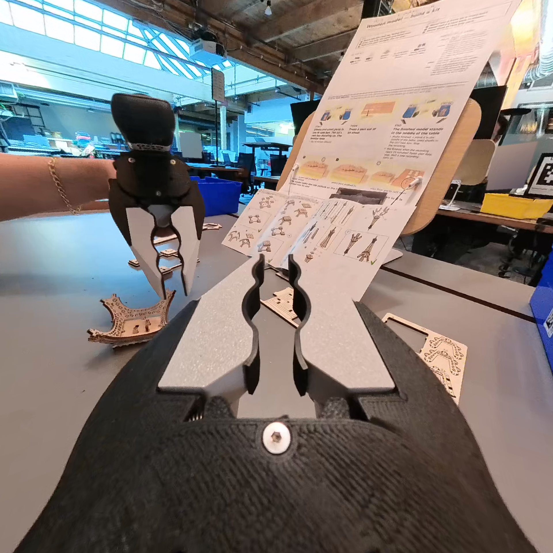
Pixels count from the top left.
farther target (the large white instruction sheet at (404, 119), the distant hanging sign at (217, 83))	the distant hanging sign
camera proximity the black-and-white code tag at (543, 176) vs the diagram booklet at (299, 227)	the diagram booklet
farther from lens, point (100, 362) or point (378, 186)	point (378, 186)
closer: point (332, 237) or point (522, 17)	point (332, 237)
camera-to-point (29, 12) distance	3926 millimeters
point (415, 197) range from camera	376 millimeters
